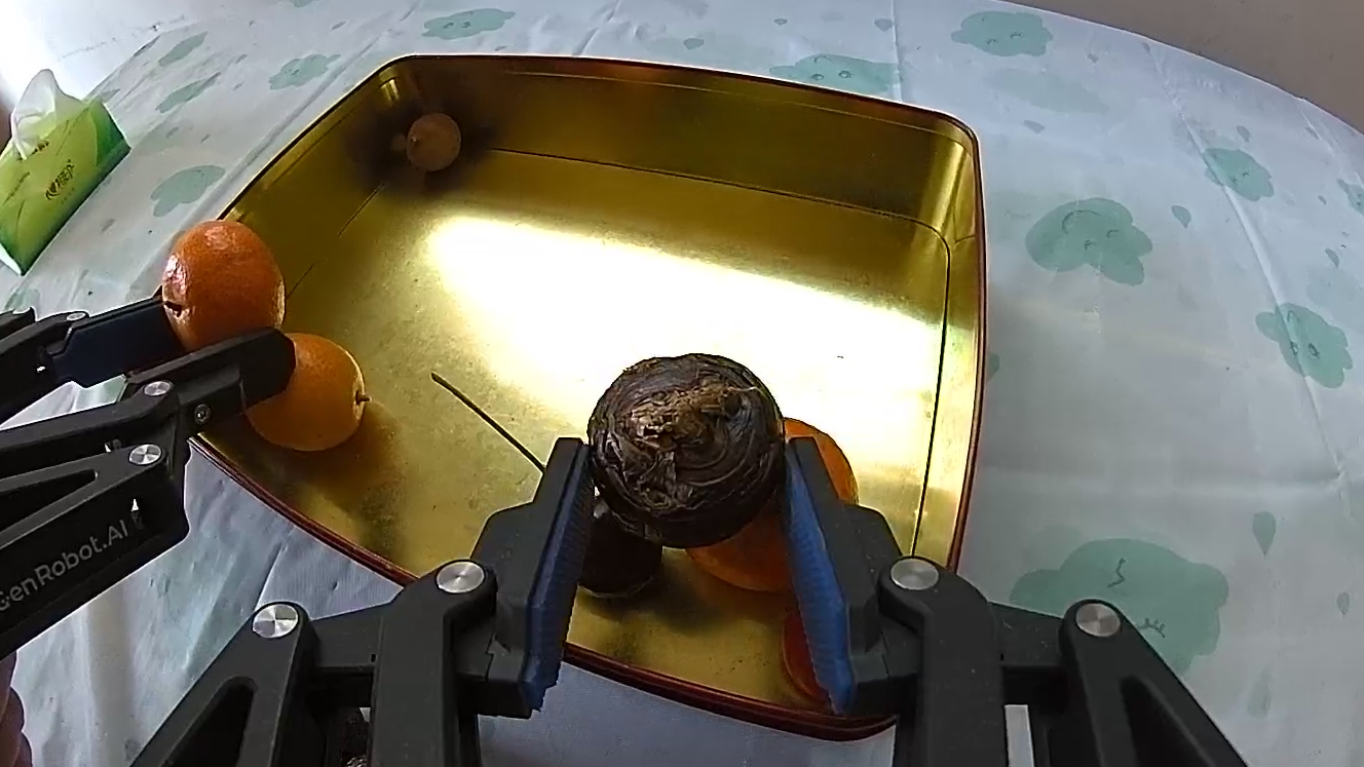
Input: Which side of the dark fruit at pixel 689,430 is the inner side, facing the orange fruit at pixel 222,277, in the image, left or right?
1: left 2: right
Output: 1
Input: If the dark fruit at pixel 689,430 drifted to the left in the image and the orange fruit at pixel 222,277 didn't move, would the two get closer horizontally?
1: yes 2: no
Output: 1
